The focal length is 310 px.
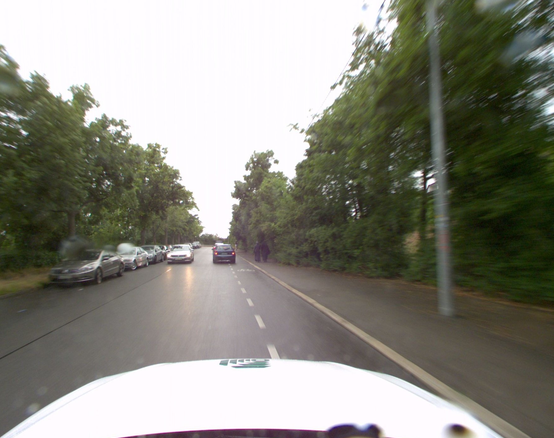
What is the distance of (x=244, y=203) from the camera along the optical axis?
108 ft

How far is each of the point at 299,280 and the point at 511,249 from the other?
20.3 feet

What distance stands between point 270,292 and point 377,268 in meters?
5.64

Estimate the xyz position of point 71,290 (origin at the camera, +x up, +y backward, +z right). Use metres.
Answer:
(-2.52, -10.07, -7.43)

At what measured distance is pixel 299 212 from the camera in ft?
67.7

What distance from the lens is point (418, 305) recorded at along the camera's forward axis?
7.23 meters

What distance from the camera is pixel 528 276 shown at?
25.8ft

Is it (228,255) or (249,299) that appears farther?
(228,255)

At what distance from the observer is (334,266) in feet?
49.9

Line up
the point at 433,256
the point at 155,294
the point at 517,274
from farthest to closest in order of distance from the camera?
the point at 433,256, the point at 155,294, the point at 517,274

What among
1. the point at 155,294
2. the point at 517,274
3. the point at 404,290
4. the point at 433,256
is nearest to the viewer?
the point at 517,274

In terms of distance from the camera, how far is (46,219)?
18.1 meters

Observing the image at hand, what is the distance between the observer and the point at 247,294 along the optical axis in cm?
908

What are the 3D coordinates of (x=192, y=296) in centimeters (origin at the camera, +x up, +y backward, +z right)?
(-221, -846, -248)

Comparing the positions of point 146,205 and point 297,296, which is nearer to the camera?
point 297,296

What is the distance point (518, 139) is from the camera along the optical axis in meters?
6.86

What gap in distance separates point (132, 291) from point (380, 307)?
729cm

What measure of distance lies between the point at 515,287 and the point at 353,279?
16.8ft

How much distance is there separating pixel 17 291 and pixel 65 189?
233 inches

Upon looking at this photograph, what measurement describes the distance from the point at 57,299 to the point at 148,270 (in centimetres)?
869

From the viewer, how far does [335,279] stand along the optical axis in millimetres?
12177

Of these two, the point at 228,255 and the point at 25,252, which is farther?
the point at 228,255

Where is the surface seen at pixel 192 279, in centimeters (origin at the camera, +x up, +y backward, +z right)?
(-251, -1231, -358)
